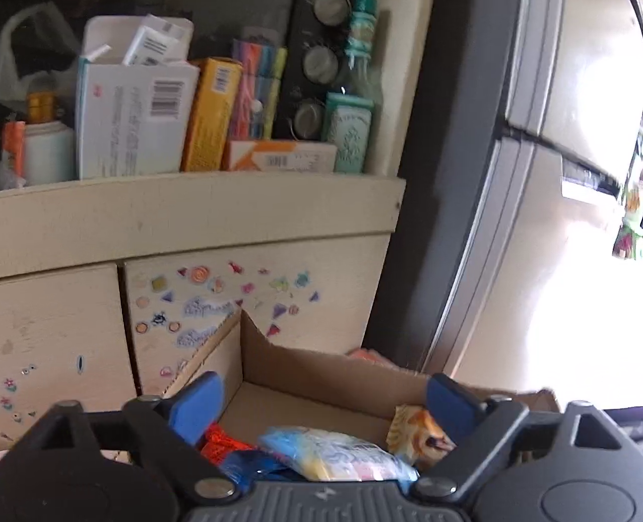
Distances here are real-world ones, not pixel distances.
The distance separating the point at (110,293) and the point at (222,98) is roughly seventeen centimetres.
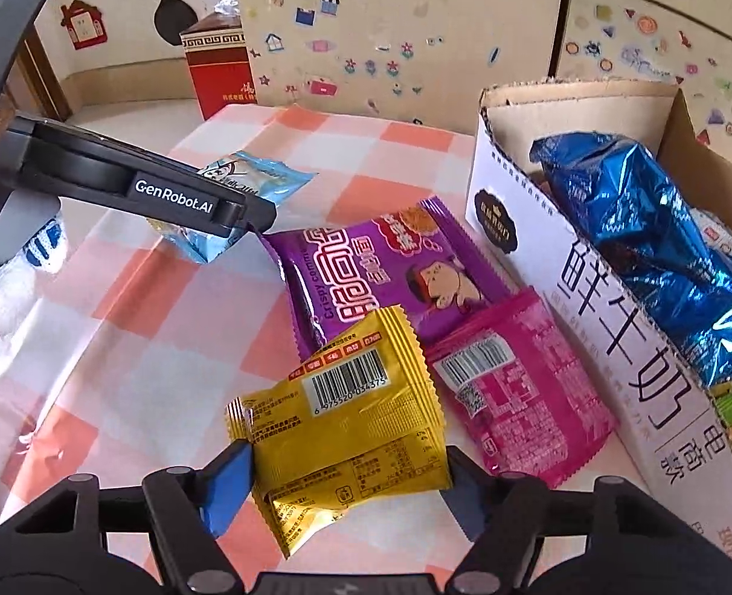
The distance separating the point at (421,269) and the point at (334,567) is roughly fourteen centimetres.
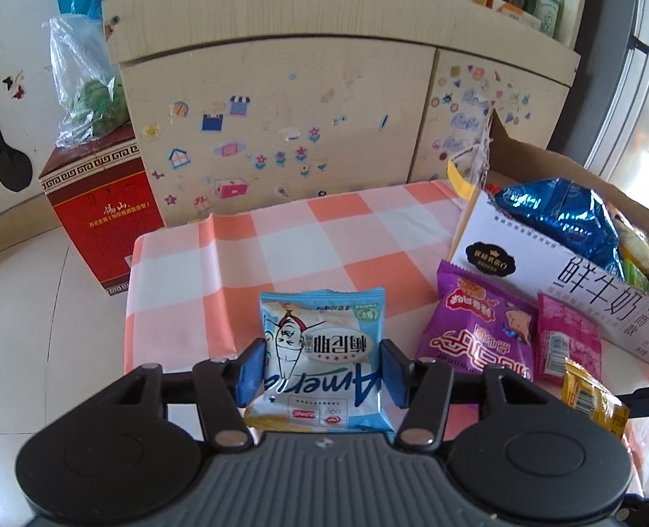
The distance separating the point at (137,130) and the point at (417,231) is roughly twenty-five centimetres.
